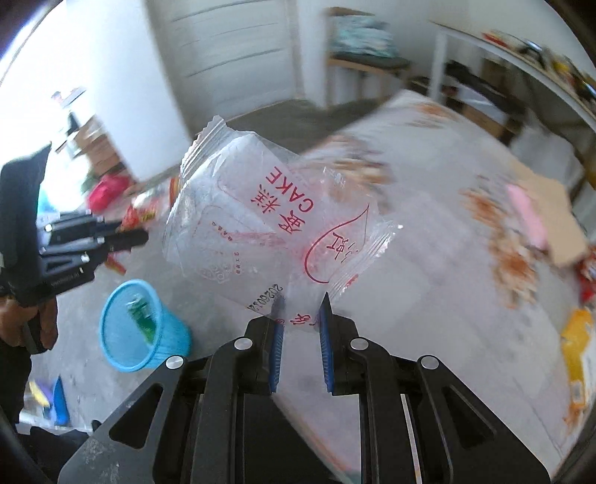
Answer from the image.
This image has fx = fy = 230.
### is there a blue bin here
Yes.

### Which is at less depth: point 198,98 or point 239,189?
point 239,189

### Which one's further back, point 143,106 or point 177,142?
point 177,142

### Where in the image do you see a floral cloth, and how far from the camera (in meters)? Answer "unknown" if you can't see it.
428,261, 0.20 m

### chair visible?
Yes.

